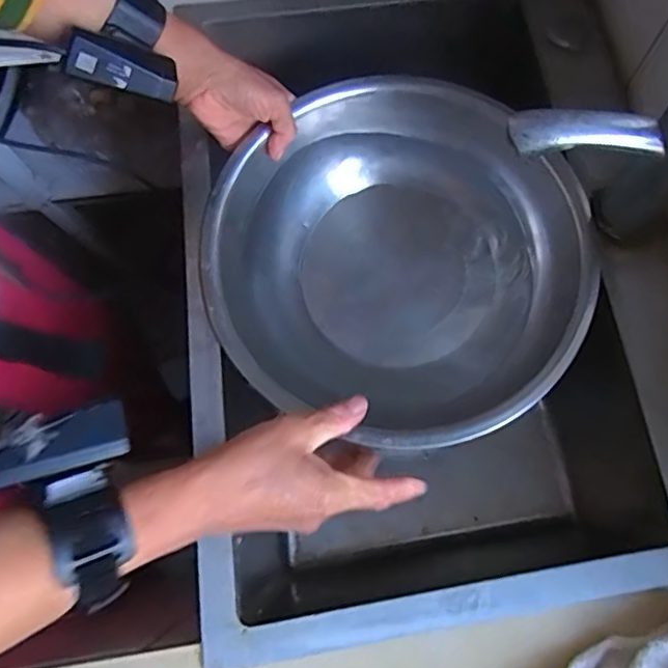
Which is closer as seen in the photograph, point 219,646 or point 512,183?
point 219,646

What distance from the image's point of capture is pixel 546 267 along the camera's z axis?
0.514 m

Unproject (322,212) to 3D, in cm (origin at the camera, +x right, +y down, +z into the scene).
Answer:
(-1.1, -11.5, 56.2)

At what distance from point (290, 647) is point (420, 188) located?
1.241 feet

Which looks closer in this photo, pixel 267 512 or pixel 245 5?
pixel 267 512

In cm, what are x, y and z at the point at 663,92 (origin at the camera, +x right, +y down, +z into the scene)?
(29.9, -21.9, 50.8)

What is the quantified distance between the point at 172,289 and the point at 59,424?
71.5 centimetres

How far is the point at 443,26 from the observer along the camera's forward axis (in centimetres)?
58.9

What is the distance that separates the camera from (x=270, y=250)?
0.534m

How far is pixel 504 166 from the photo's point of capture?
52.7 cm

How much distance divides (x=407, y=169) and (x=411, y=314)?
0.137 meters

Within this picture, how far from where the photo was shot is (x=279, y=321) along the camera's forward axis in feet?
1.702

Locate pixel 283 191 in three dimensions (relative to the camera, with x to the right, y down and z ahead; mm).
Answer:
(-45, -132, 552)

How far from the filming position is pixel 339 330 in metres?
0.546

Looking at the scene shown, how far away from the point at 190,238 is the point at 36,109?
1.772ft

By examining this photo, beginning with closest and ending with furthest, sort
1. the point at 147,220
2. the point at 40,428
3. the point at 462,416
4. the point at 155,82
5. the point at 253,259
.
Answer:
the point at 40,428
the point at 155,82
the point at 462,416
the point at 253,259
the point at 147,220

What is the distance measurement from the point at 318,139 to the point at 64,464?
0.350 m

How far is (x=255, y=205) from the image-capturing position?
0.533 meters

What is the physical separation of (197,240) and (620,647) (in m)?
0.411

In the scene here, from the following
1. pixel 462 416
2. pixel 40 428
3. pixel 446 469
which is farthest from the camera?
pixel 446 469

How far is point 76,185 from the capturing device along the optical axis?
0.830 metres

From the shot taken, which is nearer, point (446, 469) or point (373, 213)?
point (373, 213)

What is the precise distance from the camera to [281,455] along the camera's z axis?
0.379 meters
